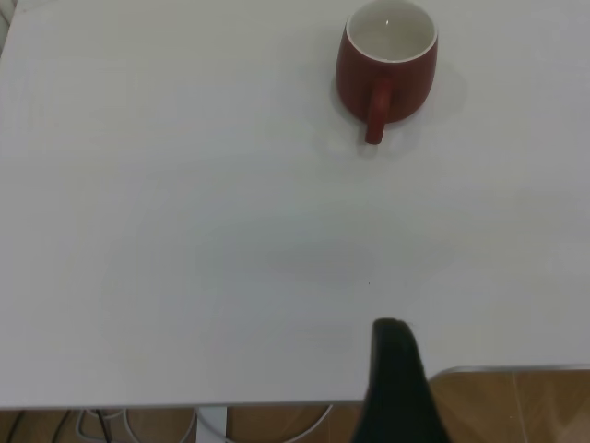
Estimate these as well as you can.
camera to point 157,183 distance pls
Answer in cm.
52.4
What's the as-the-crow-flies distance from point 117,193 to the red cup located at 387,65, in cm?
26.6
The red cup located at 387,65 closer than 40 centimeters to the lens? Reply YES or NO.
NO
Kindly provide the distance between point 373,125 and point 502,211. Answer in cm.
13.9
Please compare point 444,17 and point 117,193 and say which is nearer to the camera.
point 117,193
Can you estimate how far point 444,17 is from point 192,170, in cm?
31.8
How far apart, point to point, are point 157,183 and point 316,220, in cm?
15.2
Need depth of point 373,125 from the camera. Answer in cm.
50.6
